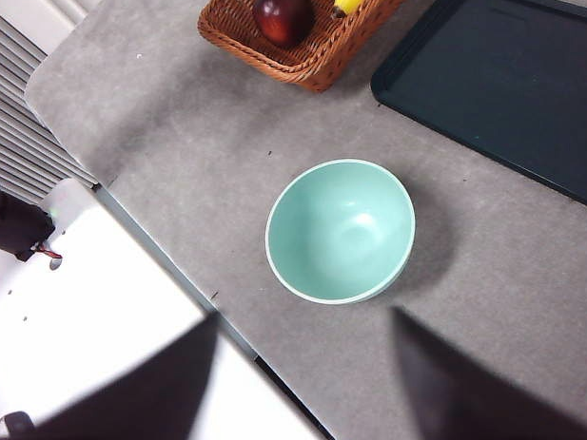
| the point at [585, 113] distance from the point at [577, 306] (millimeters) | 157 |
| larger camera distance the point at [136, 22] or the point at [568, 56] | point at [136, 22] |
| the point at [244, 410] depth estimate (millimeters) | 358 |
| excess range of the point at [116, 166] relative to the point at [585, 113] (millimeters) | 198 |
